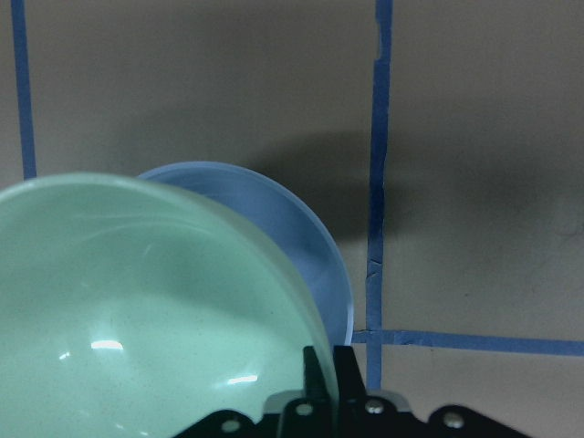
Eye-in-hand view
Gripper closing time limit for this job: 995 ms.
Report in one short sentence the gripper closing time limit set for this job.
The gripper closing time limit is 995 ms.
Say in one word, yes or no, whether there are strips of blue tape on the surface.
Yes
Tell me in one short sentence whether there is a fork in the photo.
No, there is no fork in the photo.
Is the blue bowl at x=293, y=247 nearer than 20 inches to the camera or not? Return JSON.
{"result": true}
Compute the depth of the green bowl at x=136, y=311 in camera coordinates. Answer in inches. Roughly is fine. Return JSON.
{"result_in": 7}
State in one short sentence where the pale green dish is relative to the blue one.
The pale green dish is above the blue one, partly covering it.
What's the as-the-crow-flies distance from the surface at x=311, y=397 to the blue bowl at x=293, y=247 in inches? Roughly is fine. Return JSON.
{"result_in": 6}
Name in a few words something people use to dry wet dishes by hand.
A tea towel
